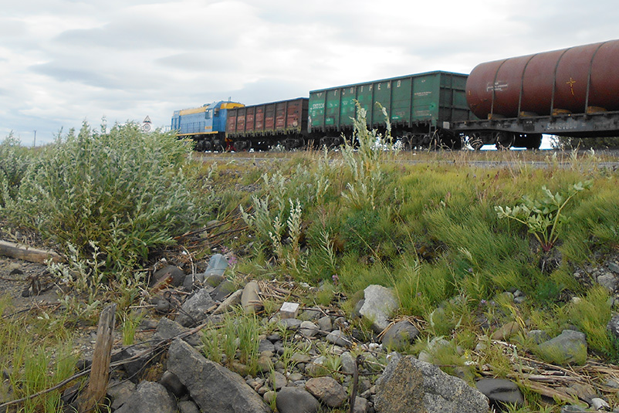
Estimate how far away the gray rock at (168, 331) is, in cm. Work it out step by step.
Opposite edges: (154, 331), (188, 331)
True span ≈ 26.0 cm
Span in the image = 188 − 154 = 34 px
Focal length ≈ 520 px
Distance = focal length × true span / span in the image = 520 × 26.0 / 34 = 397.6 cm
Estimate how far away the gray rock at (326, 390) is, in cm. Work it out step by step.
Opposite edges: (311, 378), (344, 403)
True span ≈ 26.6 cm
Span in the image = √((344 − 311)² + (403 − 378)²) = 41 px
Distance = focal length × true span / span in the image = 520 × 26.6 / 41 = 337.4 cm
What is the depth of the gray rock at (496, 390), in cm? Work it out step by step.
Opposite edges: (478, 390), (521, 392)
True span ≈ 25.4 cm
Span in the image = √((521 − 478)² + (392 − 390)²) = 43 px
Distance = focal length × true span / span in the image = 520 × 25.4 / 43 = 307.2 cm
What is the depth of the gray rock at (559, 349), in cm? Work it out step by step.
Opposite edges: (537, 348), (586, 348)
True span ≈ 31.8 cm
Span in the image = 586 − 537 = 49 px
Distance = focal length × true span / span in the image = 520 × 31.8 / 49 = 337.5 cm
